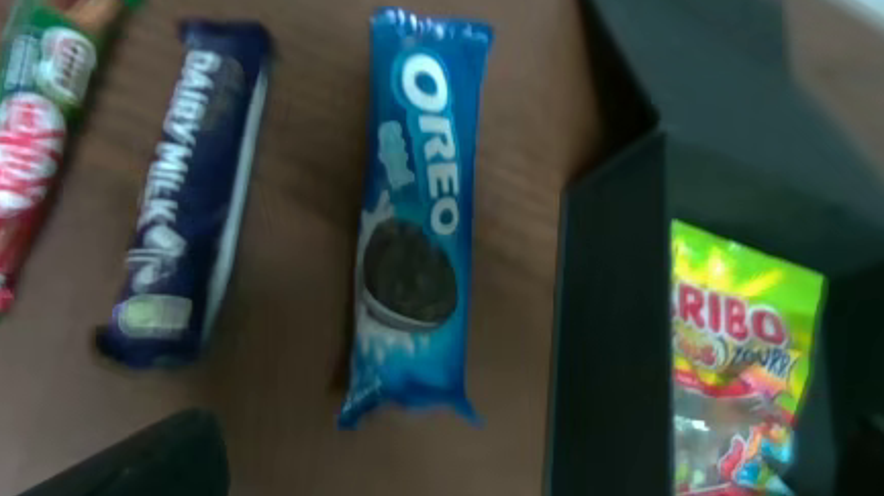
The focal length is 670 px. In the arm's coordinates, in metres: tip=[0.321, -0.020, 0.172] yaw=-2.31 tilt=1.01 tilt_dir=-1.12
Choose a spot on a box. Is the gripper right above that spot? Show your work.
Box: pixel (731, 160)
Where the gripper would land: (265, 494)
Error right in the picture ≈ 0.167 m
Error up in the picture ≈ 0.146 m
Picture right, in the arm's axes = (cos(yaw), sin(yaw)) = (cos(-2.31), sin(-2.31)) = (-0.674, -0.739)
Picture up, in the arm's axes = (-sin(yaw), cos(yaw)) = (0.739, -0.674)
Move = error right × picture right + error up × picture up = 0.167 × (-0.674, -0.739) + 0.146 × (0.739, -0.674) = (-0.005, -0.222) m
Goal = tip + move = (0.321, -0.020) + (-0.005, -0.222) = (0.316, -0.242) m
Length of the move = √((-0.005)² + (-0.222)²) = 0.222 m
Lined up (within 0.02 m)? 0.222 ≥ 0.02, so no
